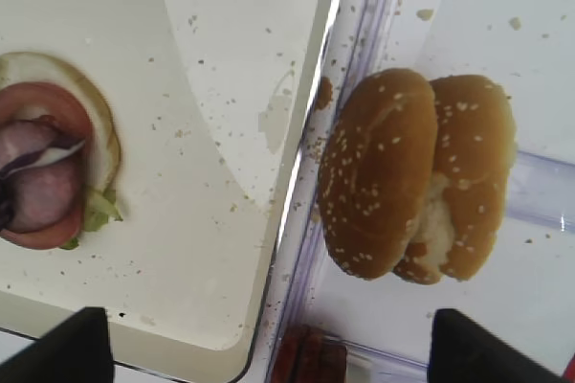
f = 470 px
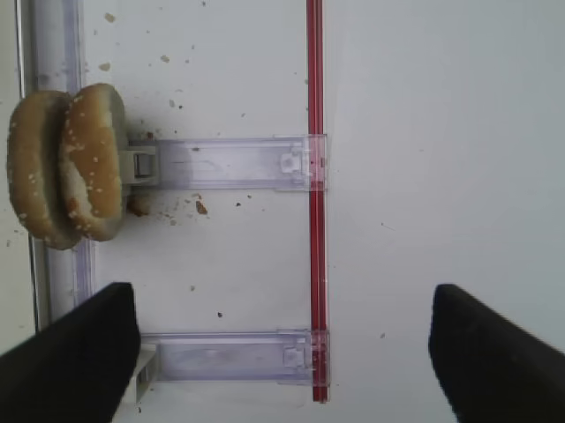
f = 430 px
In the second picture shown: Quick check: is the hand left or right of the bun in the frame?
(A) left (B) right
(B)
